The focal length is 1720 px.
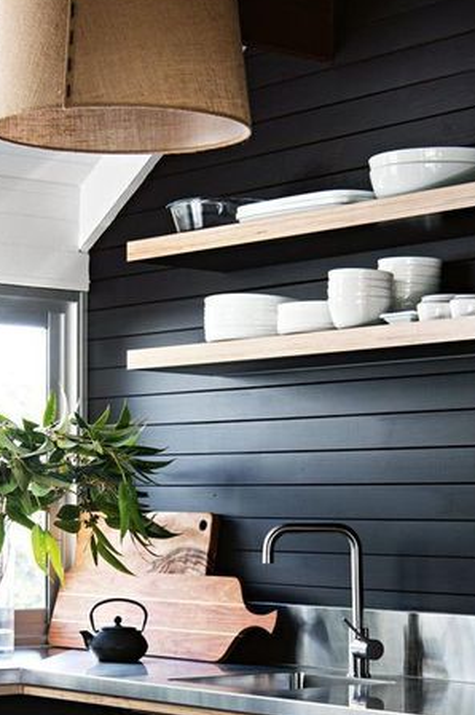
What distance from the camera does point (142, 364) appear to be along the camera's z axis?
189 inches

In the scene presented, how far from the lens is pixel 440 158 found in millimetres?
3960

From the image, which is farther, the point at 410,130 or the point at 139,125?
the point at 410,130

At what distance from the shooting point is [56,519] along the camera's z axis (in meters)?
4.95

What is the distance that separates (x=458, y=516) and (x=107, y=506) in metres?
1.10

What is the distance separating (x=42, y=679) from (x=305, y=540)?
811 mm

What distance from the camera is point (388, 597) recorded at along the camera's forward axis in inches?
173

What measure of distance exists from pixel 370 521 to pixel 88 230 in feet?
5.09

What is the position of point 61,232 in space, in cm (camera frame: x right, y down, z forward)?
(-56, -39, 551)

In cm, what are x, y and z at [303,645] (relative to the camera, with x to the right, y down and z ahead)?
(18, 77, 458)

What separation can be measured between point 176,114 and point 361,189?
1.83m

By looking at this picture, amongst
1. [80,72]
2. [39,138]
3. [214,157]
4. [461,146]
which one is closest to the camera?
[80,72]

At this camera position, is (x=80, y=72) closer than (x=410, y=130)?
Yes

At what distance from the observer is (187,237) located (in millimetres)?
4616

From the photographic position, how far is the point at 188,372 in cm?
492

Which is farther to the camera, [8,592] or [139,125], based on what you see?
[8,592]

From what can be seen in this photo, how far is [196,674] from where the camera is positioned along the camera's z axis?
14.1 ft

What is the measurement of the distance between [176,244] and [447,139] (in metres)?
0.79

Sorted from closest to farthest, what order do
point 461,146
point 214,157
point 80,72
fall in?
point 80,72
point 461,146
point 214,157

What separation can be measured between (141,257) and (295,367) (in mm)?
522

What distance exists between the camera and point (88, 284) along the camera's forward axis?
219 inches

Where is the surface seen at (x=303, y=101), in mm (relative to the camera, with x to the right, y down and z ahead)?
(184, -708, 4825)

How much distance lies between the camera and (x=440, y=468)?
430 centimetres
